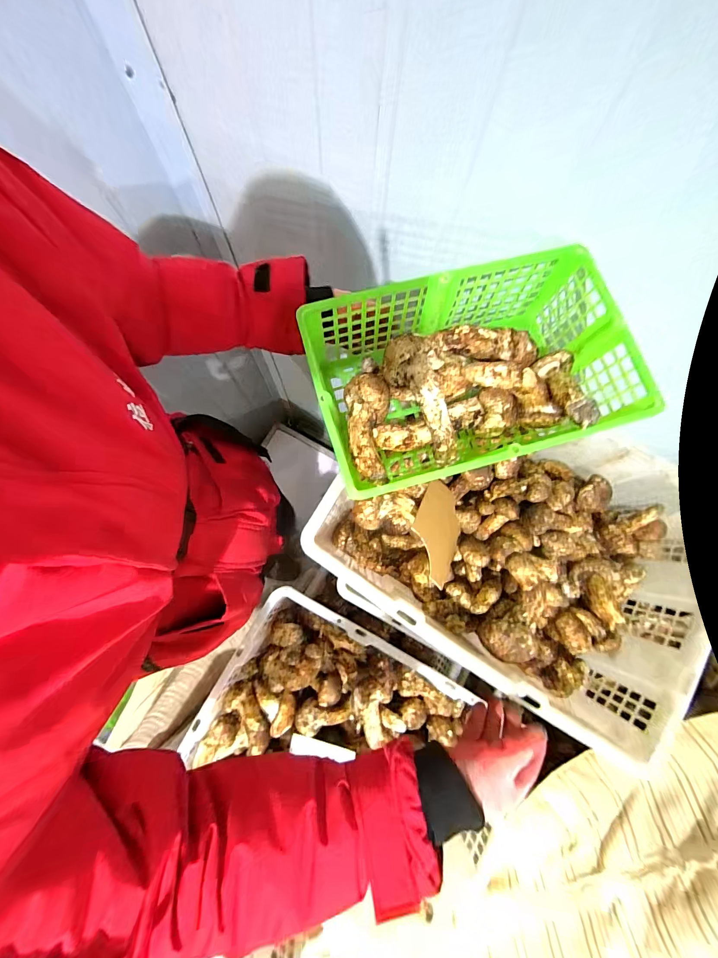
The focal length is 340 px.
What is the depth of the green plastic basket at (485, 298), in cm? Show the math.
Edge pixels: (318, 406), (626, 325)
Actual span: about 37.7 cm
Span in pixels = sqrt((626 - 318)^2 + (406 - 325)^2) = 318 px
Depth = focal length * actual span / span in pixels = 340 * 37.7 / 318 = 40.3 cm
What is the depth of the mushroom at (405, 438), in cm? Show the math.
Edge pixels: (373, 438), (431, 436)
Actual span: about 6.9 cm
Span in pixels = sqrt((431 - 373)^2 + (438 - 436)^2) = 58 px
Depth = focal length * actual span / span in pixels = 340 * 6.9 / 58 = 40.4 cm
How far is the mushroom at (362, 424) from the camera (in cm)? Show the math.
Edge pixels: (366, 372), (366, 481)
Actual span: about 12.3 cm
Span in pixels = 481 - 372 = 109 px
Depth = focal length * actual span / span in pixels = 340 * 12.3 / 109 = 38.4 cm
